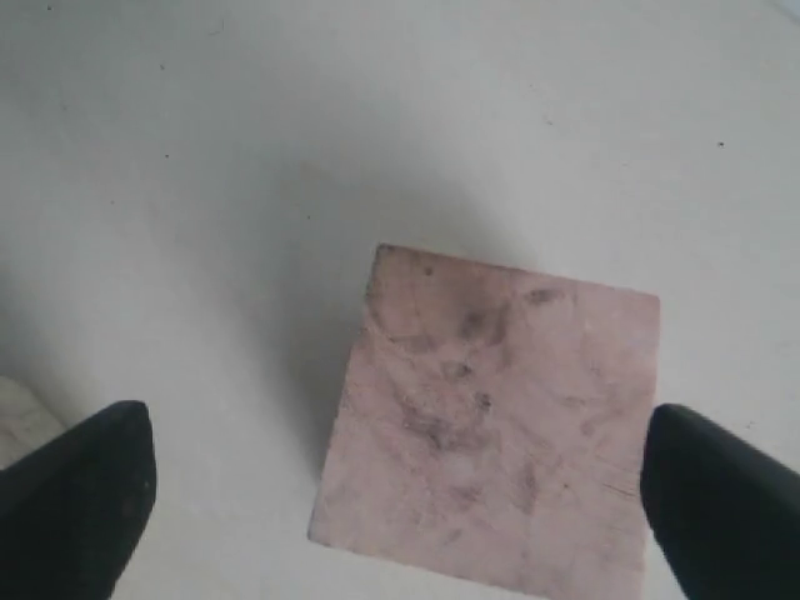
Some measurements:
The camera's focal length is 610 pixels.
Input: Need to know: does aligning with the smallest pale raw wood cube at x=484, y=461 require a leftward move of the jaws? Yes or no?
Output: No.
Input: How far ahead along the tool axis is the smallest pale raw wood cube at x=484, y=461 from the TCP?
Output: 1.7 centimeters.
